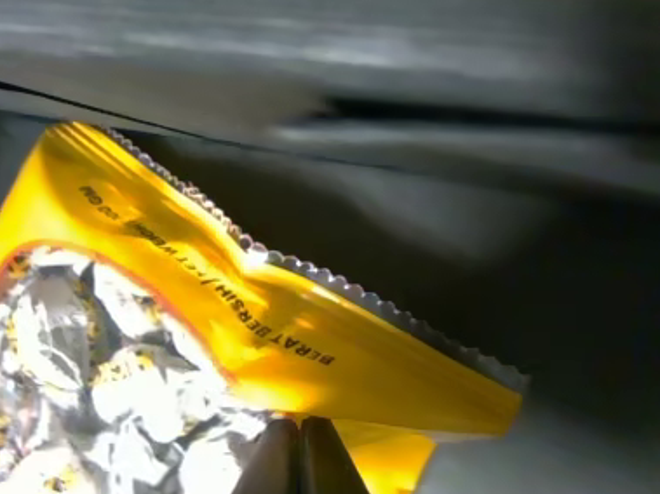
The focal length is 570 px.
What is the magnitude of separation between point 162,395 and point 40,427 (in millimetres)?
36

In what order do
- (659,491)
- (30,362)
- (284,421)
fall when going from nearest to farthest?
(284,421) → (659,491) → (30,362)

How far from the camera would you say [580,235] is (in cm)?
11.2

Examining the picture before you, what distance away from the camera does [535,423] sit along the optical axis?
0.381ft

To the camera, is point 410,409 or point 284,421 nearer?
point 284,421

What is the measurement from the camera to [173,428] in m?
0.120

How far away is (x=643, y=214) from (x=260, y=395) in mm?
80

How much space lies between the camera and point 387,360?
11.3 cm

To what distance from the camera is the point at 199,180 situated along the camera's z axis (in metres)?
0.135

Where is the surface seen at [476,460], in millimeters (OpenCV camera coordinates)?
(30, 44, 119)

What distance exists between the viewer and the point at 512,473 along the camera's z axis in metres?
0.117

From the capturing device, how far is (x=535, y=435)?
11.6cm

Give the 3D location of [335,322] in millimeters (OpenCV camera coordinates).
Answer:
(1, 15, 115)

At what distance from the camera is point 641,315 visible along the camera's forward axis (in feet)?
0.362

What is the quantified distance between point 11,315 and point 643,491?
0.142 metres

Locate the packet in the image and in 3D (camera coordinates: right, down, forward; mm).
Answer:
[124, 380], at (-46, 30, 123)

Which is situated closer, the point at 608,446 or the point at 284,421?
the point at 284,421
